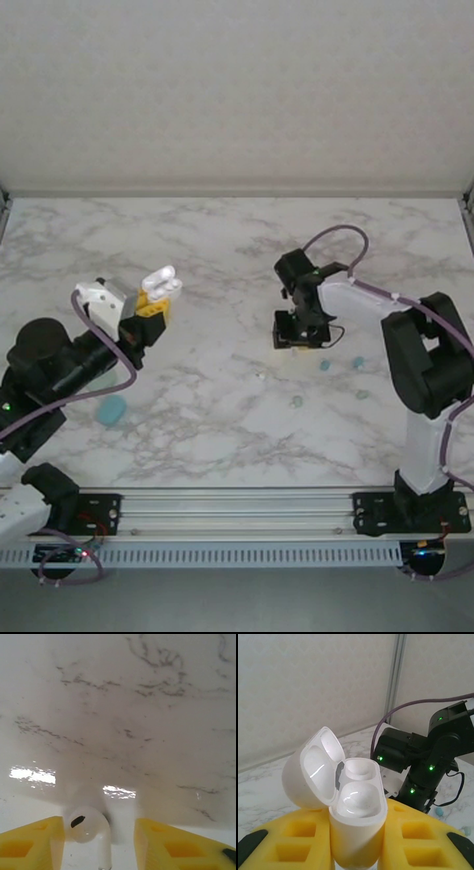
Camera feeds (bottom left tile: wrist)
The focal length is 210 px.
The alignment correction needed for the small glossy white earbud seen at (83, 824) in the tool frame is 7 mm left and 1 mm up.
